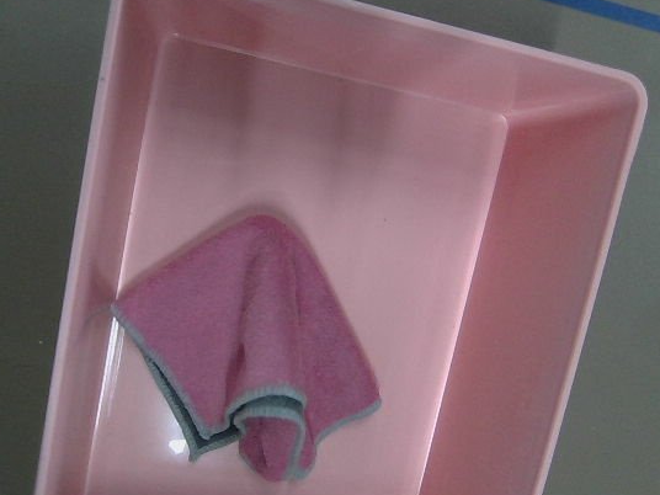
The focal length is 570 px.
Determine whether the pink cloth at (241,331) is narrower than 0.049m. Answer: no
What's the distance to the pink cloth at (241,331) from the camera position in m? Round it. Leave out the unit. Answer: 0.34
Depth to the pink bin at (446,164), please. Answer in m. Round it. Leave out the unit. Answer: 0.36
